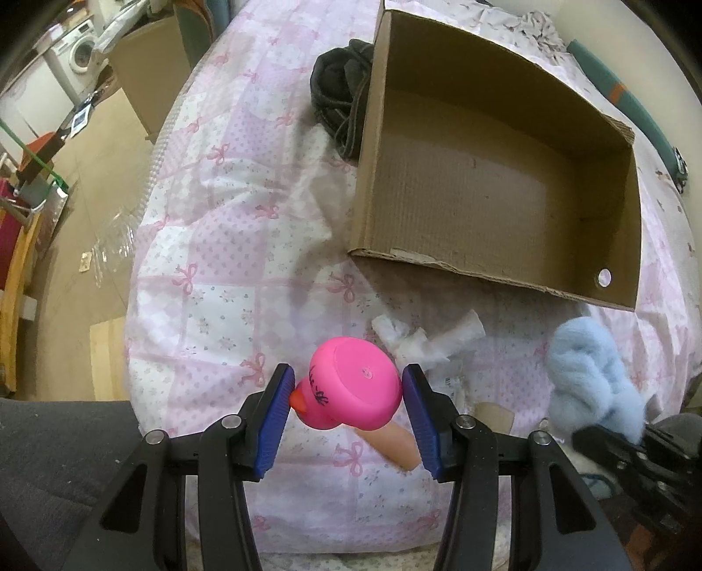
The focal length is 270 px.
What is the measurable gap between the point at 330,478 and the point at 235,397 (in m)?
0.085

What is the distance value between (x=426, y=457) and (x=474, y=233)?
207mm

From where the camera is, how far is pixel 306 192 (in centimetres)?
22.3

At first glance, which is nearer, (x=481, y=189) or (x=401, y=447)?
(x=401, y=447)

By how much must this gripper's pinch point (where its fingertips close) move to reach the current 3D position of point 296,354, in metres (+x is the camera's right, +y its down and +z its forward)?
(-0.036, 0.004, 0.051)

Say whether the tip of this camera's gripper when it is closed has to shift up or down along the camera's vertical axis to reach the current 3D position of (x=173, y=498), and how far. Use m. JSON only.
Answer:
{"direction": "down", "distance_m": 0.021}

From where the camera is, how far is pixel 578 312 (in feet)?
0.702

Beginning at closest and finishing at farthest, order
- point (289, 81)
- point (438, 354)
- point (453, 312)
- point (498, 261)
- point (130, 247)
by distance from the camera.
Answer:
point (438, 354) → point (453, 312) → point (498, 261) → point (289, 81) → point (130, 247)

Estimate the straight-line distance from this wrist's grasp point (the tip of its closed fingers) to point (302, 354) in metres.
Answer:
0.061

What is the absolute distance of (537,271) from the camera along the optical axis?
229mm

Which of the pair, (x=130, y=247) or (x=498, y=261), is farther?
(x=130, y=247)

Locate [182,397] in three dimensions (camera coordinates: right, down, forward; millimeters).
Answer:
(-117, 70, 156)

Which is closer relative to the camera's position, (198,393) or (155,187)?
(198,393)

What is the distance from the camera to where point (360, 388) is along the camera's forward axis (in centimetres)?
9.7

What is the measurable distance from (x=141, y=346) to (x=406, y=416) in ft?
0.706

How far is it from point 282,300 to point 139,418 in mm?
155

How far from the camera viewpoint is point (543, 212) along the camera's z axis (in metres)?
0.226

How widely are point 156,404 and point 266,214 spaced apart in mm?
171

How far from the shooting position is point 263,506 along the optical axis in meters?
0.138

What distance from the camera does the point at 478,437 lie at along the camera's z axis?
6.4 cm

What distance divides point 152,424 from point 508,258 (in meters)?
0.335

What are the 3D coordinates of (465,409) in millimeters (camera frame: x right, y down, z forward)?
(94, 88, 188)

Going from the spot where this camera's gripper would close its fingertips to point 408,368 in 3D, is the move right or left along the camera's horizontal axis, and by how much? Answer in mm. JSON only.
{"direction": "right", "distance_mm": 25}

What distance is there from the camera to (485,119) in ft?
0.690

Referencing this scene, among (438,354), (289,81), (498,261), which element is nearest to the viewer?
(438,354)

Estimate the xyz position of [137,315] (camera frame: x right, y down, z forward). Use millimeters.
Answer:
(-173, 13, 173)

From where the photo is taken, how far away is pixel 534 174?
22.1 centimetres
